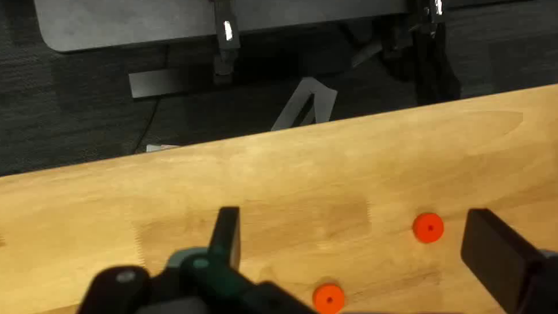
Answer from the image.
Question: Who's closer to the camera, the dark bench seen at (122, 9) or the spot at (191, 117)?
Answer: dark bench seen at (122, 9)

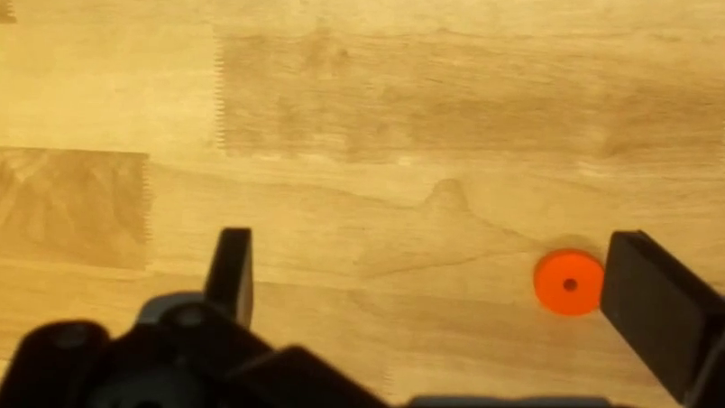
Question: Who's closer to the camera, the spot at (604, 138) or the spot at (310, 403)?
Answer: spot at (310, 403)

